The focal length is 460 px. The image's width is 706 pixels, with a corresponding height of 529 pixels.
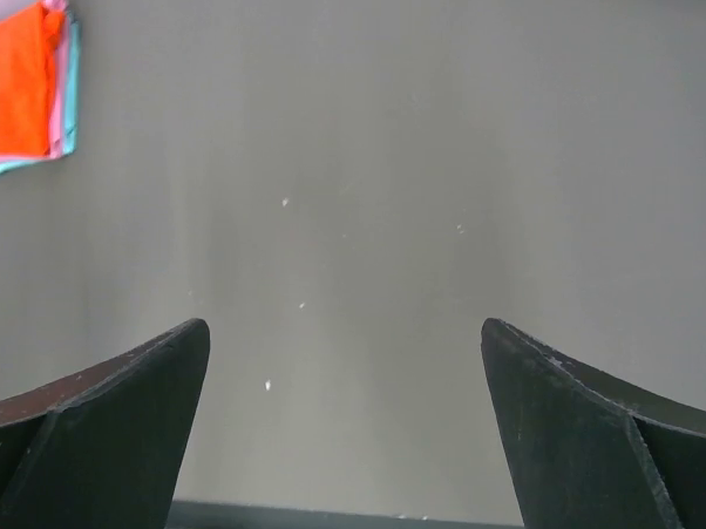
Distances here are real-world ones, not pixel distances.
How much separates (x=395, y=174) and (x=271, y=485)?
327 millimetres

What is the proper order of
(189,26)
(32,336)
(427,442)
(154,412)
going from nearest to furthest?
(154,412)
(427,442)
(189,26)
(32,336)

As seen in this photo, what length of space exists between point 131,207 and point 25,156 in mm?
189

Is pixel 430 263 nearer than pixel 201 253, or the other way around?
pixel 430 263

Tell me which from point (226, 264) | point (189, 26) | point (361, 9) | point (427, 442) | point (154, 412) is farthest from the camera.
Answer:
point (189, 26)

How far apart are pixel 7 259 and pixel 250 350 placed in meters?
0.47

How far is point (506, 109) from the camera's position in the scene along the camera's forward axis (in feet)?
1.26

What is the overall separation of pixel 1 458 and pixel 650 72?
0.42 m

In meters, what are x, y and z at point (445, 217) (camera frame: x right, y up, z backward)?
(0.080, 0.041, -0.398)

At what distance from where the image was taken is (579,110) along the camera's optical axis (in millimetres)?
358

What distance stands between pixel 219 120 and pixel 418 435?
0.40m

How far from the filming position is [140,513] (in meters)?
0.10

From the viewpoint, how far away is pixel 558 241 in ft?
1.17

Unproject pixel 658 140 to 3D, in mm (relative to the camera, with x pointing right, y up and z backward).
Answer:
(225, 92, -334)

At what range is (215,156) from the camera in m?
0.52

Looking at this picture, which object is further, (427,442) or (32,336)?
(32,336)

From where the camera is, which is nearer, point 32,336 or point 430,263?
point 430,263

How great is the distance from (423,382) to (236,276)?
0.23 metres

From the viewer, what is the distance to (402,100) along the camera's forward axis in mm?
424

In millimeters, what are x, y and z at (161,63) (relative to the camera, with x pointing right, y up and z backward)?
(-240, 251, -571)

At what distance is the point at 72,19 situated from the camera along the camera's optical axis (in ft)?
2.09

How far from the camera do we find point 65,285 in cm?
62.0

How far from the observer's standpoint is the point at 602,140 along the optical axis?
0.35 metres
